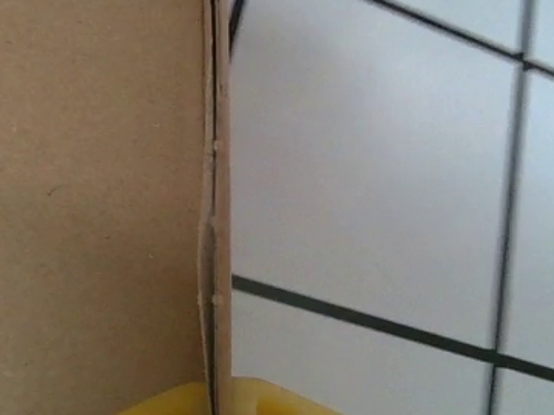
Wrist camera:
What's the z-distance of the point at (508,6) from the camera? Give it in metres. 0.219m
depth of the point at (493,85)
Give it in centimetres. 20.8cm
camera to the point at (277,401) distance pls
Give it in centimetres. 8.2cm
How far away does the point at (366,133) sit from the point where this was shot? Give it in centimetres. 18.6cm
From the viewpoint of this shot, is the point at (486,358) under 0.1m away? no
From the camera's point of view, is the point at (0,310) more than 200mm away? no
